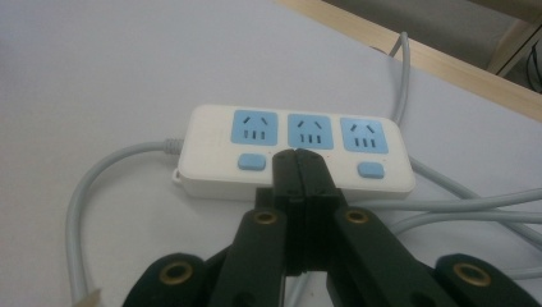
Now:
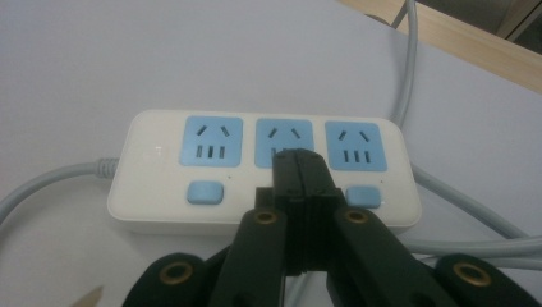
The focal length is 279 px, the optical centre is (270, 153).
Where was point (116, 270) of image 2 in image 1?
[178, 223]
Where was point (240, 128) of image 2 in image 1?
[276, 120]
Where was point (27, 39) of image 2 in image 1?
[99, 54]
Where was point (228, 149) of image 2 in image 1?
[267, 133]
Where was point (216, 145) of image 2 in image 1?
[258, 130]
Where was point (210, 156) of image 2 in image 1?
[254, 138]
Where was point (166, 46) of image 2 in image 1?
[209, 63]
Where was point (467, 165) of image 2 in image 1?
[452, 159]
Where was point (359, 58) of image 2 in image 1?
[364, 77]
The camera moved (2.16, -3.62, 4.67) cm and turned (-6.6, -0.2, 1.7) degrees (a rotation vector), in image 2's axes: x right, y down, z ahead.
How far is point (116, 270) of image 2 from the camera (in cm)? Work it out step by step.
In image 1: (178, 223)
Lens distortion: small
Corrected for the turn = (178, 223) rotated by (6.6, 0.2, -1.7) degrees = (183, 192)
Disparity in y = 192 - 270 = -78 px
Pixels from centre = 192 - 153 = 39 px
Depth = (focal length * move down - pixels from centre * move ahead) / disparity = (279 * (-3.62) - 39 * 4.67) / (-78) = (-1009.98 - 182.13) / (-78) = -1192.11 / (-78) = 15.3 cm
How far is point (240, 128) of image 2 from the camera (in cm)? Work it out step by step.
In image 1: (276, 120)
Lens distortion: small
Corrected for the turn = (276, 120) rotated by (6.6, 0.2, -1.7) degrees = (276, 87)
Disparity in y = 87 - 128 = -41 px
Pixels from centre = 87 - 153 = -66 px
Depth = (focal length * move down - pixels from centre * move ahead) / disparity = (279 * (-3.62) - (-66) * 4.67) / (-41) = (-1009.98 - (-308.22)) / (-41) = -701.76 / (-41) = 17.1 cm
